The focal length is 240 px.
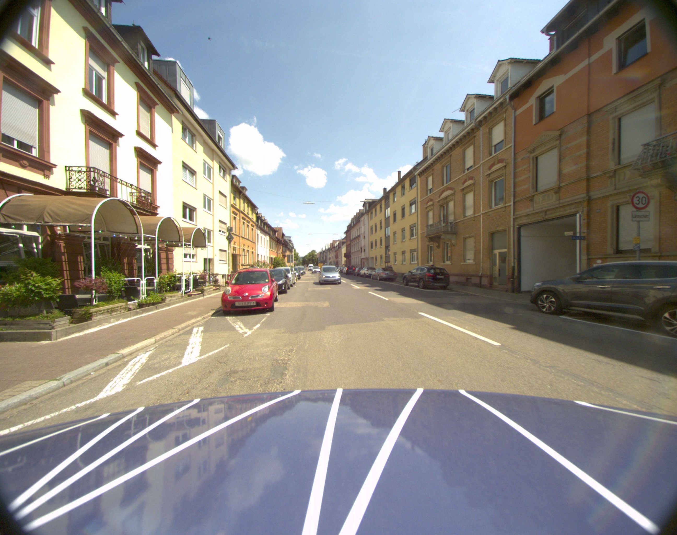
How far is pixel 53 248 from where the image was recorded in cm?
786

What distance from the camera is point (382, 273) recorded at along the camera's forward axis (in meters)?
24.8

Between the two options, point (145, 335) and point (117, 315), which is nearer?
point (145, 335)

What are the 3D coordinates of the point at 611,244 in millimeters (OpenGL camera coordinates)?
(10375, 998, -9083)

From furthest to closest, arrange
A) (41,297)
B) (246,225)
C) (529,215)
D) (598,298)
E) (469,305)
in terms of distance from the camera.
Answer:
(246,225)
(529,215)
(469,305)
(598,298)
(41,297)

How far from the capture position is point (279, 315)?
8.09 meters

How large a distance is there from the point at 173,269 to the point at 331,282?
10.7m

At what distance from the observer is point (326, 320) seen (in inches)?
283

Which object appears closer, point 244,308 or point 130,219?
point 244,308

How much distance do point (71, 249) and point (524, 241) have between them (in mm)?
20074

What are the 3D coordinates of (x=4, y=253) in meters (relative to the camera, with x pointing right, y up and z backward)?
(-9.89, 0.51, -7.02)

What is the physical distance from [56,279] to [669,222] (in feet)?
64.4

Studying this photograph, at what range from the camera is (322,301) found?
1123 centimetres

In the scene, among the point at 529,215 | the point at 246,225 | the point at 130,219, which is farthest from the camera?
the point at 246,225

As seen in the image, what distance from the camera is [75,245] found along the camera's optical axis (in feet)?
28.3

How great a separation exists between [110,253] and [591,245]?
2027 cm

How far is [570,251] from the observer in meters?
13.2

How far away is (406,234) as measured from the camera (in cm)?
2826

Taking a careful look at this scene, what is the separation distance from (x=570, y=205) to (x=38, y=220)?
18352 millimetres

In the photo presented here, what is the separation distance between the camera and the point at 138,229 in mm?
9039

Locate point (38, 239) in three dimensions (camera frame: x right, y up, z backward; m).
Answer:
(-9.78, 0.99, -7.71)

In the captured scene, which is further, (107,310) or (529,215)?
(529,215)

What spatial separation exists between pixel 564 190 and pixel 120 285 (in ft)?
56.7
